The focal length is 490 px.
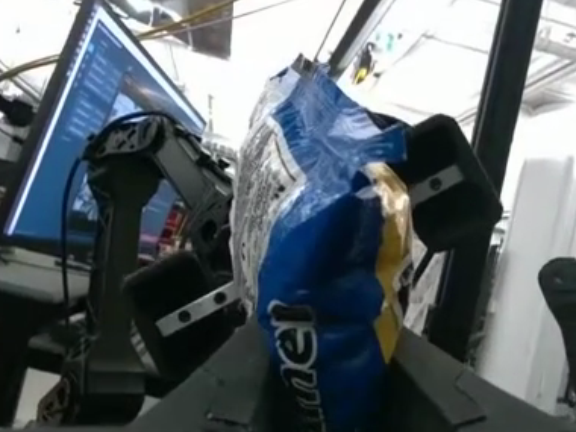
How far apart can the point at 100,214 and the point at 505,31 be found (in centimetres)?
49.8

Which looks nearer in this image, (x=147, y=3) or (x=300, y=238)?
(x=300, y=238)

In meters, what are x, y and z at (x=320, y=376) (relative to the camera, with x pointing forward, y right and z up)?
(0.076, 0.005, -0.025)

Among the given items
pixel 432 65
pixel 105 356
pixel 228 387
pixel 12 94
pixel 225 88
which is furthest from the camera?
pixel 225 88

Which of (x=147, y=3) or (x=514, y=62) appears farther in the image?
(x=147, y=3)

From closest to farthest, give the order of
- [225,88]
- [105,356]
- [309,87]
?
[309,87] → [105,356] → [225,88]

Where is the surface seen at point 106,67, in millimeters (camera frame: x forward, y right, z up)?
(840, -309, 252)

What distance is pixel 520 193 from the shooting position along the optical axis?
10.598 ft

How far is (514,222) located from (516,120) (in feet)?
9.706

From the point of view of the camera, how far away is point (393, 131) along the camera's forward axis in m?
0.085

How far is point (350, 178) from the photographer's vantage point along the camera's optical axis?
0.072 meters

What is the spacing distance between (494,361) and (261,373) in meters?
3.487

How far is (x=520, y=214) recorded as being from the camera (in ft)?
10.553

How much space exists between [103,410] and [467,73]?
3153mm

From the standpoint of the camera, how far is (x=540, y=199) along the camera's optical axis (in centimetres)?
315.0

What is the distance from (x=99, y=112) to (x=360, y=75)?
2675mm

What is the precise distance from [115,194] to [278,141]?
0.475 metres

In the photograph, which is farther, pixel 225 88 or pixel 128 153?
pixel 225 88

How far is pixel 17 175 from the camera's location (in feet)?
2.431

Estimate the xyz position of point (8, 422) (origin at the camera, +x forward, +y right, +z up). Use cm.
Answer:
(85.2, -50.8, -37.4)

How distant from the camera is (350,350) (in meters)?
0.076

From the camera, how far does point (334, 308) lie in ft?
0.244

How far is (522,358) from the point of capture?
3049mm
